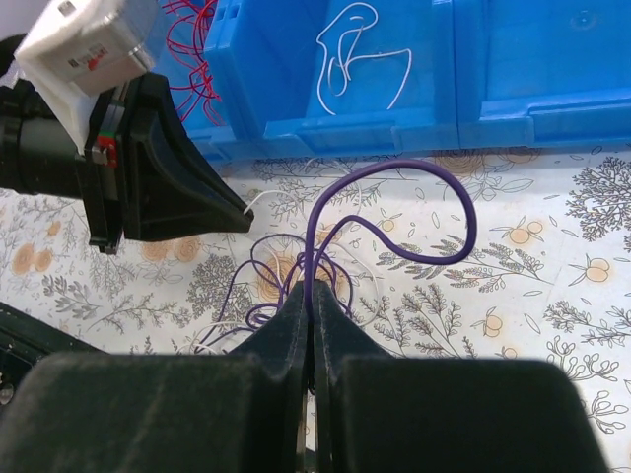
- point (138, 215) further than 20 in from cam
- No.
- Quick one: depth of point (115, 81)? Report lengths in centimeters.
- Approximately 16.6 cm.
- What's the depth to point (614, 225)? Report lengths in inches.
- Approximately 9.2 in.
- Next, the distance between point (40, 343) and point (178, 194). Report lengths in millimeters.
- Approximately 301 mm.
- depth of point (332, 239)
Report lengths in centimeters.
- Approximately 30.8 cm.
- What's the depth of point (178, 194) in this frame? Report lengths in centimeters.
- Approximately 24.5 cm.
